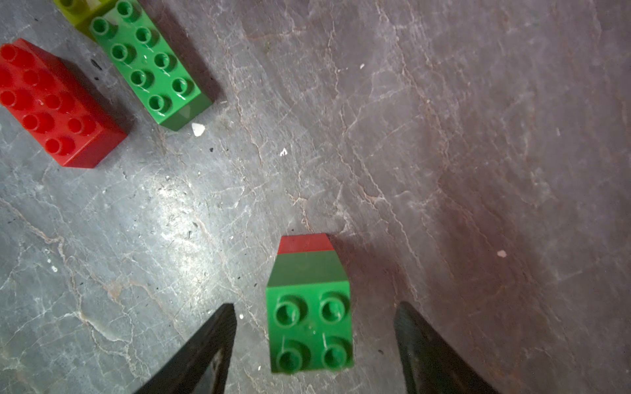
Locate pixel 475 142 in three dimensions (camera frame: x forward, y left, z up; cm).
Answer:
(16.7, -12.3, 3.6)

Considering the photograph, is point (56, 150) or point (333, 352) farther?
point (56, 150)

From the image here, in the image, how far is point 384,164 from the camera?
162 millimetres

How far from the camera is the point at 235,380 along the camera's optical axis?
0.524ft

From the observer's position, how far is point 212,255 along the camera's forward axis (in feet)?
0.51

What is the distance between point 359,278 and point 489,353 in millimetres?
122

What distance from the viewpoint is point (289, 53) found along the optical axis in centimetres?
15.4

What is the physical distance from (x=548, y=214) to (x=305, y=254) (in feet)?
0.65

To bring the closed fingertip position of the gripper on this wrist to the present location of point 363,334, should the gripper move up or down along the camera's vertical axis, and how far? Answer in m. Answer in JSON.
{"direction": "down", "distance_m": 0.049}

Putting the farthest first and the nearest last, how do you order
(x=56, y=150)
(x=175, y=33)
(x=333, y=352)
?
(x=175, y=33) > (x=56, y=150) > (x=333, y=352)

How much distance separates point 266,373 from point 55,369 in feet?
0.46

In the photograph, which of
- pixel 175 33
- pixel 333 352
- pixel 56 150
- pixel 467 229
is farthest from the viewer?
pixel 467 229

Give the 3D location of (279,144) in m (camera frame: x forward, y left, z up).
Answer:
(0.156, 0.023, 0.032)

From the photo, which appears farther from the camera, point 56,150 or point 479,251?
point 479,251

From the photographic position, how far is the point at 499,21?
0.540 feet

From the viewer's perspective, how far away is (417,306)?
0.17 metres

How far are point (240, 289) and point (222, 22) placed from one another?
172mm

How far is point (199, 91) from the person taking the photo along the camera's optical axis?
13.3cm

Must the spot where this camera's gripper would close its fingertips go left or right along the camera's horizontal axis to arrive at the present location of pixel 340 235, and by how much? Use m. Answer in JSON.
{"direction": "right", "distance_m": 0.020}

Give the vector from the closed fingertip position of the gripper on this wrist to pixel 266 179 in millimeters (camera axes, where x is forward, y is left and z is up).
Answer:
(61, 33, 59)

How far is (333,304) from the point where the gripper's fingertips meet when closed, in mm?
19

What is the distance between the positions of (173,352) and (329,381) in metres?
0.11

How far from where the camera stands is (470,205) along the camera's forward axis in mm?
168

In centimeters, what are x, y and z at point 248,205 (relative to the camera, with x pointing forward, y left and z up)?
(15.6, 4.5, -0.8)

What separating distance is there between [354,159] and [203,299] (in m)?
0.14

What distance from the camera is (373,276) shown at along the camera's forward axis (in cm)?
16.5

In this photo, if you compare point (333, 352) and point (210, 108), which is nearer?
point (333, 352)
